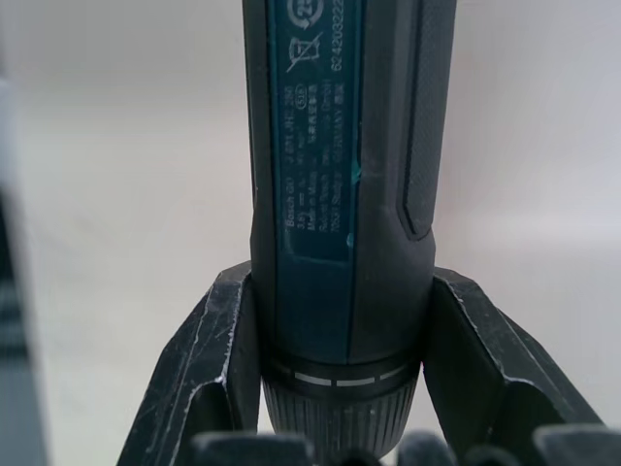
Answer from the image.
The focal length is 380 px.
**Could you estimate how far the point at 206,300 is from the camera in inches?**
2.8

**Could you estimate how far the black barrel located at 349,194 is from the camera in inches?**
2.4

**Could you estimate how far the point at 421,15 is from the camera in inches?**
2.3

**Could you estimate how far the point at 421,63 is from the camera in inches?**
2.4

